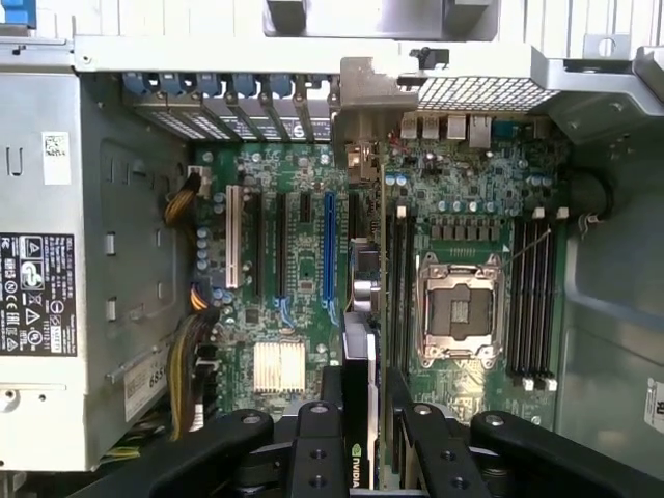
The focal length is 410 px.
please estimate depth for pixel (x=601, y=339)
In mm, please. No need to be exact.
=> 310 millimetres or so.
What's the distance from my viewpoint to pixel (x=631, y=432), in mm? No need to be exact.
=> Maybe 274 millimetres.
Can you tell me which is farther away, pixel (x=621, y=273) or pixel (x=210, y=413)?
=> Pixel (x=210, y=413), I'd say.
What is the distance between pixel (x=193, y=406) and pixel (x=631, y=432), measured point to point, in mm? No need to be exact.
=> About 305 millimetres.
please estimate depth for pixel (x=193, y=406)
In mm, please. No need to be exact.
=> 297 millimetres, roughly.
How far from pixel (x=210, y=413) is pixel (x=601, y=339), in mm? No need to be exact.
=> My estimate is 322 millimetres.
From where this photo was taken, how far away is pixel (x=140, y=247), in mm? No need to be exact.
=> Roughly 271 millimetres from the viewpoint.
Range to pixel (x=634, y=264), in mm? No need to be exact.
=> Somewhere near 279 millimetres.
